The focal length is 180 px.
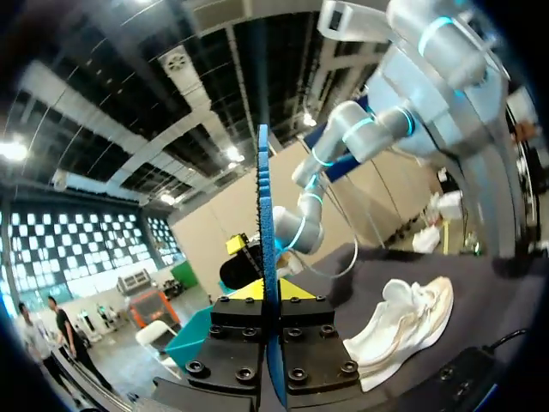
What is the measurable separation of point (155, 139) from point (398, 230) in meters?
6.497

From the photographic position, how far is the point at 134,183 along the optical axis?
5.867 meters

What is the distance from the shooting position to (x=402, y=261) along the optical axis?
50.7 cm

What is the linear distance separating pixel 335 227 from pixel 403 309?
6.806 feet

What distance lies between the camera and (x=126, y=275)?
7.001ft

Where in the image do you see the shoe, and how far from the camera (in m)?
(403, 330), 0.184 m

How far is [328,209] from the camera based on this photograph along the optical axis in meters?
2.264

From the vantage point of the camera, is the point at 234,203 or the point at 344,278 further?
the point at 234,203

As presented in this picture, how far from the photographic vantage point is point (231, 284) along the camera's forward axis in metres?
0.359

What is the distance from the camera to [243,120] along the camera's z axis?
20.738 feet

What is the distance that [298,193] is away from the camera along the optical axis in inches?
91.59

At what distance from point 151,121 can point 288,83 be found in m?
4.853

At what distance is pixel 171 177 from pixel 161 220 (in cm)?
233.5

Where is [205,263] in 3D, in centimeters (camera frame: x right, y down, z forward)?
(-103.5, 81.0, 257.3)

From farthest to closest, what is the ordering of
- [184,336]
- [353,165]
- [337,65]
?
[337,65] → [353,165] → [184,336]

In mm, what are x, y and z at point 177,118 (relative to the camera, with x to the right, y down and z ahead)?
(-2862, -2783, 4420)

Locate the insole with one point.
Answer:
(267, 215)

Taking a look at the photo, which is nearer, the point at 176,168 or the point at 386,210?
the point at 386,210

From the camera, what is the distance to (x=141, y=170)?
551.4 cm
